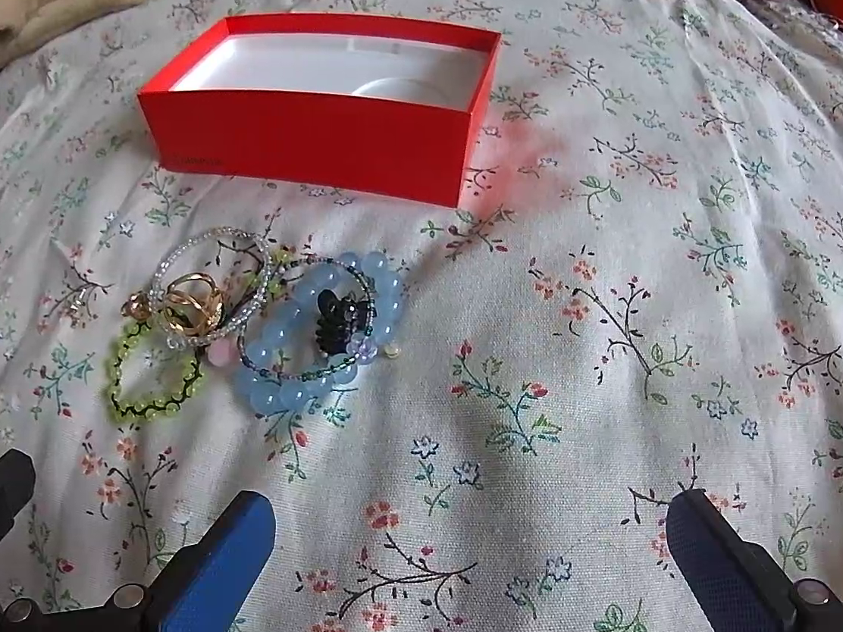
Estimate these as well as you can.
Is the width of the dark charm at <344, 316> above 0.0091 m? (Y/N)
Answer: Y
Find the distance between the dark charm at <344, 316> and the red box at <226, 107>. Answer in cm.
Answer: roughly 12.2 cm
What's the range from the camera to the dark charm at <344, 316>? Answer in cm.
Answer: roughly 17.6 cm
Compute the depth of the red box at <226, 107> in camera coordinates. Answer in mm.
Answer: roughly 172 mm
